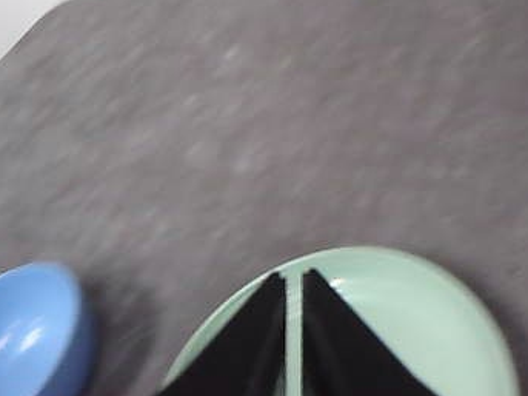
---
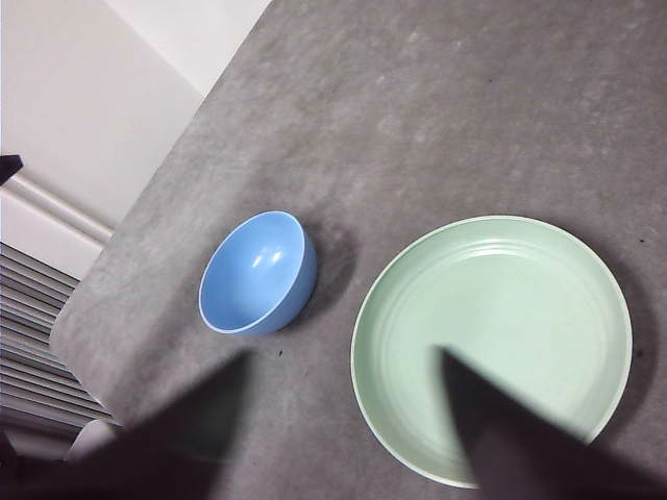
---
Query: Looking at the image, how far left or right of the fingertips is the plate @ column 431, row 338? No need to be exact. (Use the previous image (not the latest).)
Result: Lining my fingers up with the plate @ column 431, row 338 takes a sideways move of 8 centimeters right.
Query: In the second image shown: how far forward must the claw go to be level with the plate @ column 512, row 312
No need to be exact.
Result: The axial distance from the jaws to the plate @ column 512, row 312 is 21 centimeters.
